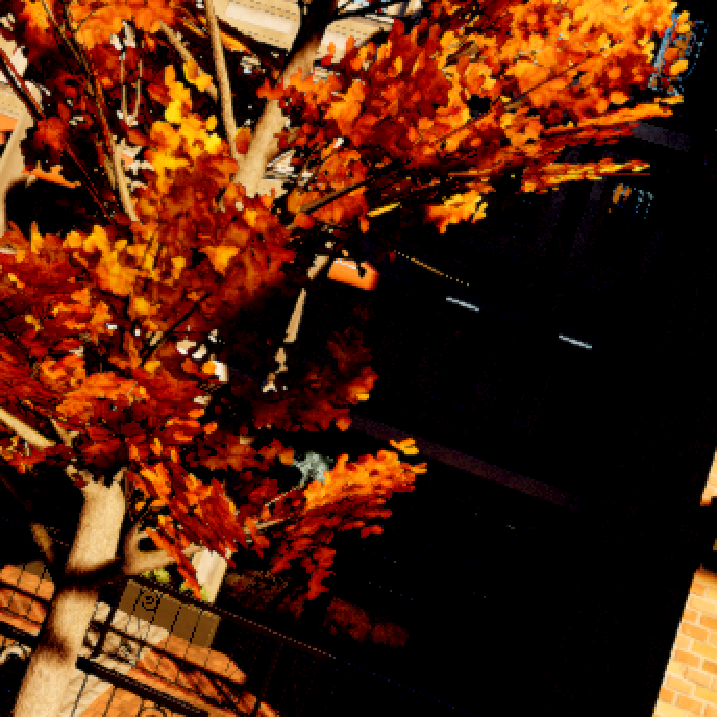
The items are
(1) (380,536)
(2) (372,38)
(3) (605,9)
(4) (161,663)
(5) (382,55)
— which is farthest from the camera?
(2) (372,38)

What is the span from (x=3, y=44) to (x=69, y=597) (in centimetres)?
1050

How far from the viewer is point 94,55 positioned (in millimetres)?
3892

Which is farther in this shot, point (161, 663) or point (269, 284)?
point (161, 663)

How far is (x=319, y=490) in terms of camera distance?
433cm

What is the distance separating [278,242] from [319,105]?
0.92 meters

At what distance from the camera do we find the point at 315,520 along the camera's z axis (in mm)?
4005

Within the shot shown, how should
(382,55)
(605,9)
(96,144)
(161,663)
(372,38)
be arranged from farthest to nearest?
(372,38), (161,663), (605,9), (96,144), (382,55)

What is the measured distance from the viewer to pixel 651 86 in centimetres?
1062

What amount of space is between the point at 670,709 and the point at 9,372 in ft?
18.3

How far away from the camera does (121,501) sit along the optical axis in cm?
460

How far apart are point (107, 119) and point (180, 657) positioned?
729cm

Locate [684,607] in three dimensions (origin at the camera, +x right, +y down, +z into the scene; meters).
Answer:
(2.65, 2.02, 5.62)

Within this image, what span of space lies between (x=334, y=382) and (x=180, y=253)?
3.79 ft

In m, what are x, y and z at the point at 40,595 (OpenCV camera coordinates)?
(-4.32, 3.18, 9.00)

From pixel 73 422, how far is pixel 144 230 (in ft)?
3.66

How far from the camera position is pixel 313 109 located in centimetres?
386

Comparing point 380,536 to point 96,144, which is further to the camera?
point 380,536

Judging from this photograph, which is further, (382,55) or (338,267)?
(338,267)

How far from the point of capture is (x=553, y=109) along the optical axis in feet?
12.9

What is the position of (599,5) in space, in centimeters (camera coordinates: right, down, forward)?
(186, -276, 516)

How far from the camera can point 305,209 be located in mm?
3845

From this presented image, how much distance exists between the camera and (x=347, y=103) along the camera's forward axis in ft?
12.2
